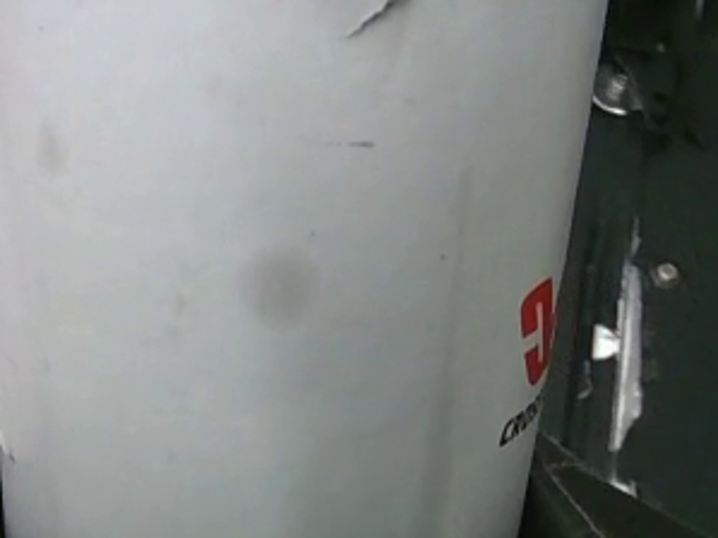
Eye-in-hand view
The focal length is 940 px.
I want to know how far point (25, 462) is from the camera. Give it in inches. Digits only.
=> 3.6
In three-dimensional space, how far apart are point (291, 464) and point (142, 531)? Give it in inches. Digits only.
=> 0.6
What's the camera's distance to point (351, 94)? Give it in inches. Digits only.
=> 2.8
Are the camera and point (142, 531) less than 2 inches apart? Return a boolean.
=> False
